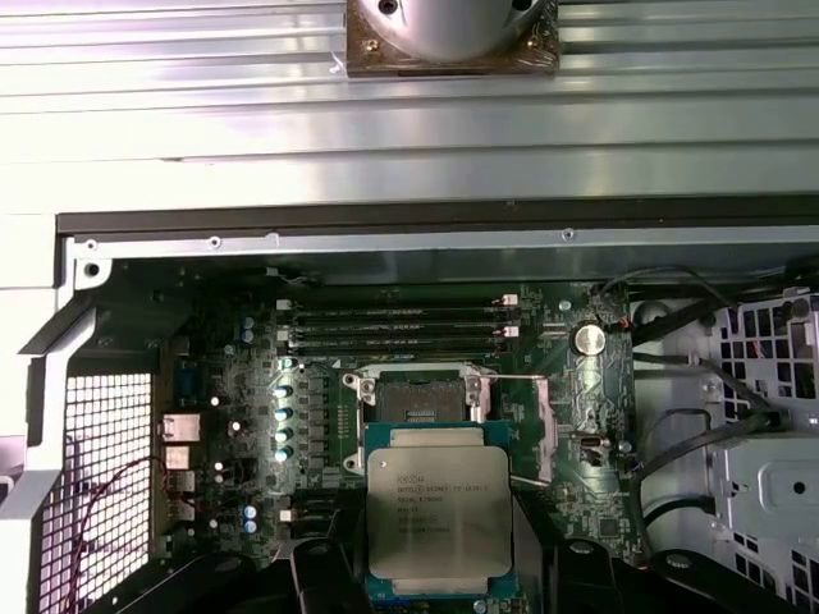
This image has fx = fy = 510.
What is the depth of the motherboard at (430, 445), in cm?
32.7
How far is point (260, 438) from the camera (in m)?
0.338
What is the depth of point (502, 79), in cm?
37.4
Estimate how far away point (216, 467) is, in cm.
32.6
